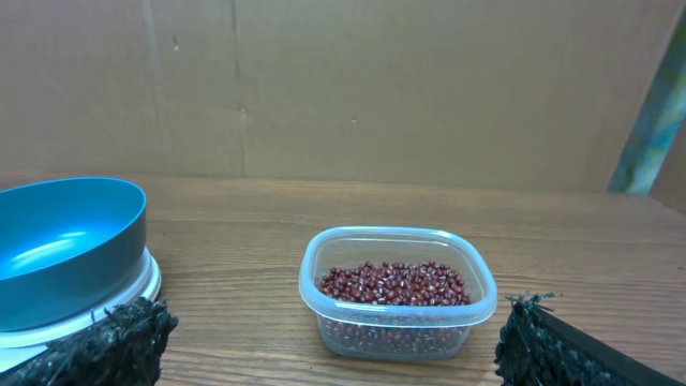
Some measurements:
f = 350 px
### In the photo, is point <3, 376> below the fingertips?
yes

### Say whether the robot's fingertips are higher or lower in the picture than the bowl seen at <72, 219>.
lower

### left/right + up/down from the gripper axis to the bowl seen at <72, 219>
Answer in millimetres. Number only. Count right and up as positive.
-286, -107

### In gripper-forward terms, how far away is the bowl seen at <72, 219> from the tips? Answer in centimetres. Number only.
25

